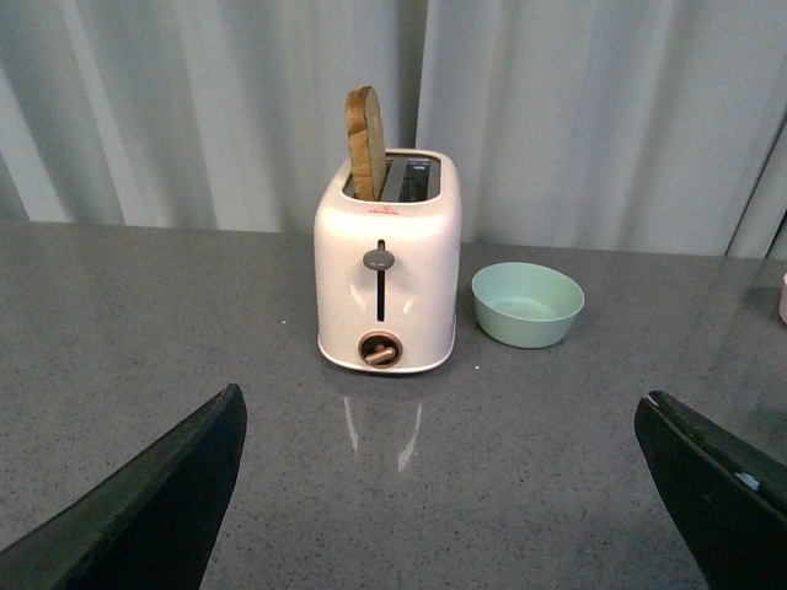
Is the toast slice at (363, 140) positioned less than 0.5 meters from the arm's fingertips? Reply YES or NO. YES
